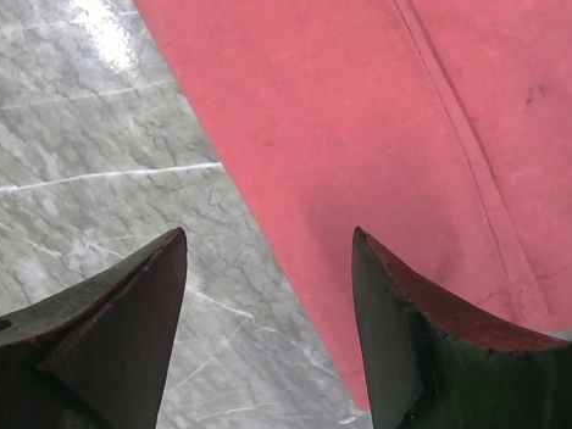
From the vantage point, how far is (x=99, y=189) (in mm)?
240

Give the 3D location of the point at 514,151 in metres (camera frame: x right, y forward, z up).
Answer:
(0.106, 0.222, 0.029)

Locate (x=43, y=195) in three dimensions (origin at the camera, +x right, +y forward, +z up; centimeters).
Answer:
(-12.4, 24.3, 1.0)

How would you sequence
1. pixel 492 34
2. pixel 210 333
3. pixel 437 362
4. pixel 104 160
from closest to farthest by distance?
pixel 437 362 → pixel 492 34 → pixel 104 160 → pixel 210 333

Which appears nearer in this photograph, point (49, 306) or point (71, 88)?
point (49, 306)

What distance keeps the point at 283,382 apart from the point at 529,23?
217 mm

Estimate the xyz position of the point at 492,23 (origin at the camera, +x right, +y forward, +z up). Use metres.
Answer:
(0.090, 0.204, 0.083)

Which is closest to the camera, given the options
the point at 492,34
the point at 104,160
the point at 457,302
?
the point at 457,302

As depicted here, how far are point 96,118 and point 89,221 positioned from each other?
53 millimetres

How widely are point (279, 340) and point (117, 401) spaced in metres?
0.17

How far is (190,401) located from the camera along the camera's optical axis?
0.913ft

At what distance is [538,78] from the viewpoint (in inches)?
8.28

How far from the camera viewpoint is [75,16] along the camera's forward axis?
8.41 inches

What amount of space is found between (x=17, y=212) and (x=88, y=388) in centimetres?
20.0

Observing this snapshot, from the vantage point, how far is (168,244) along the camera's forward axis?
0.13m

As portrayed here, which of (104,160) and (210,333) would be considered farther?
(210,333)

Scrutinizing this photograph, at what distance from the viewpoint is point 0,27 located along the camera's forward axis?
21.7 centimetres

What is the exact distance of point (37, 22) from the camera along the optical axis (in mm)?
215

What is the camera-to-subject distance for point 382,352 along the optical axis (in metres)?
0.10

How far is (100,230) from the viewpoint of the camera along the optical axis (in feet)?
0.81

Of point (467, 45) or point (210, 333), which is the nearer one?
point (467, 45)

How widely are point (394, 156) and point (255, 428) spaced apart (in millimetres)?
174

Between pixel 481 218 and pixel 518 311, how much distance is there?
2.16 inches
